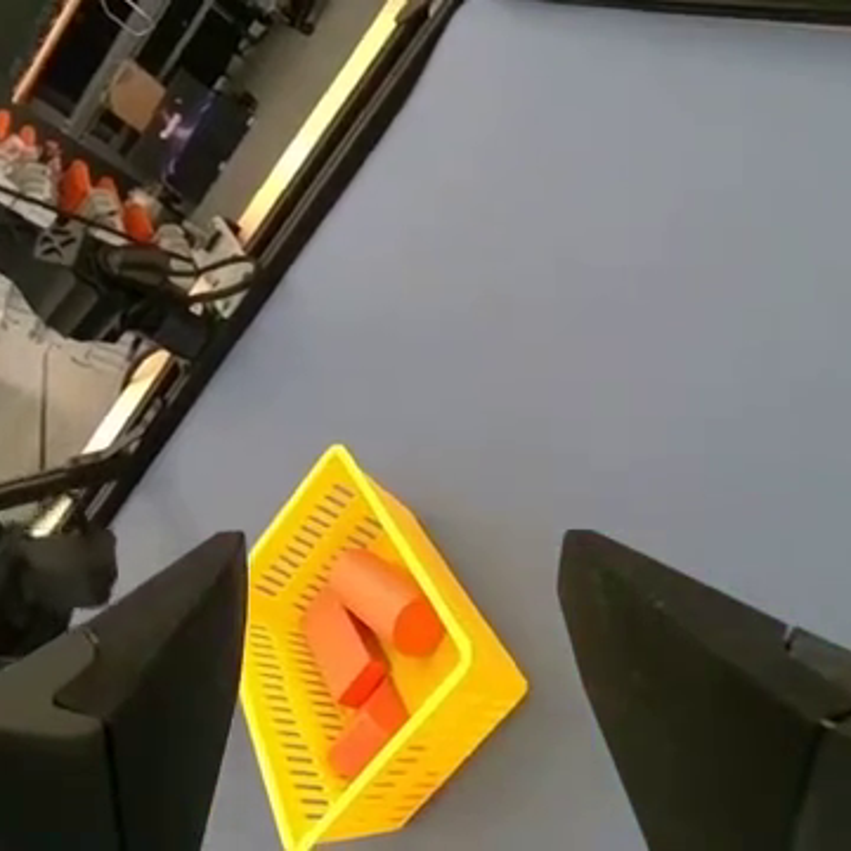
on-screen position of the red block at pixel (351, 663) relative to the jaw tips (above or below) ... below
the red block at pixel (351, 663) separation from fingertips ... 26.8 cm
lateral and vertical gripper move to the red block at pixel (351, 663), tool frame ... 0.1 cm left, 17.4 cm down
